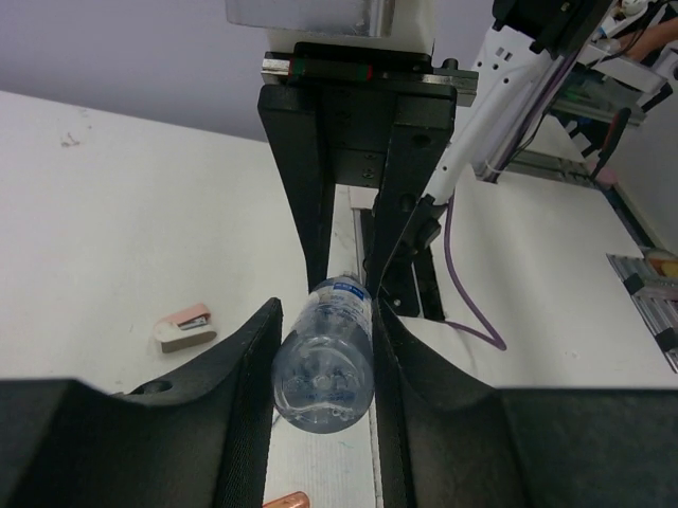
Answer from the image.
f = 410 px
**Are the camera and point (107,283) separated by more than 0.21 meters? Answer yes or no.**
yes

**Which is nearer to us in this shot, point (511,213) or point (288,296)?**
point (288,296)

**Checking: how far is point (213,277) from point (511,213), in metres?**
0.573 meters

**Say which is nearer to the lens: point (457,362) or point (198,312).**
point (198,312)

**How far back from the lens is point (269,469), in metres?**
0.405 meters

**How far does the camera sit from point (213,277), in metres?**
0.533 meters

